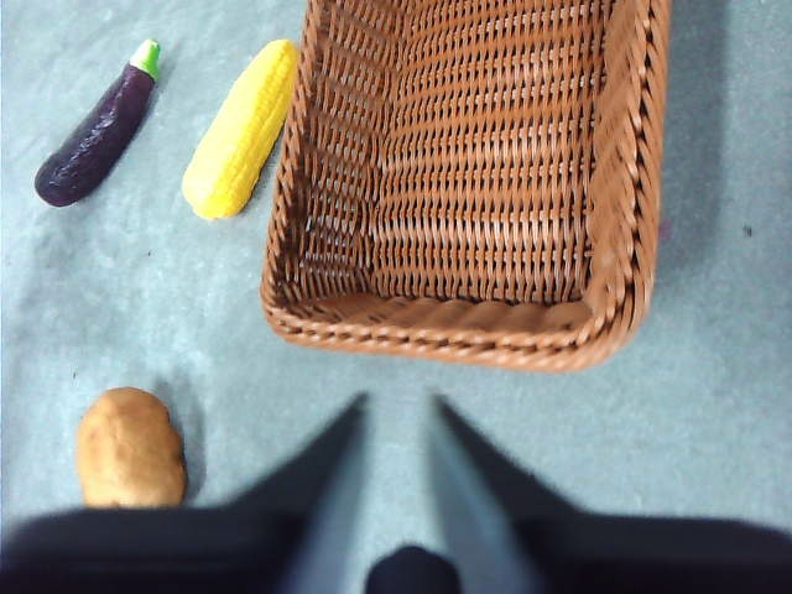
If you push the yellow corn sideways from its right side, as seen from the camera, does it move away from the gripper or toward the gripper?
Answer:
Away from the gripper.
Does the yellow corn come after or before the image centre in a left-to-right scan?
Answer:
Before.
